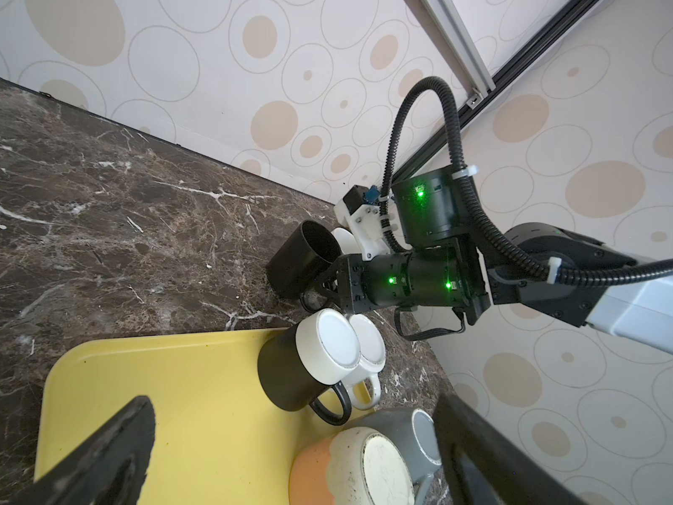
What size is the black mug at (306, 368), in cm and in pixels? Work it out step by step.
Physical size: about 11.7 cm
Endpoints: (300, 409), (316, 312)
Size in the image = sqrt((316 - 300)^2 + (409 - 312)^2) = 98 px
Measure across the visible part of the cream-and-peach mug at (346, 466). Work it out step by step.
Physical size: about 11.4 cm
Endpoints: (292, 466), (406, 466)
Size in the image = 406 - 292 = 114 px
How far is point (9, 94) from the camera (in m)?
0.35
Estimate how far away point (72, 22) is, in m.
0.37
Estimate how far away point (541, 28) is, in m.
0.63
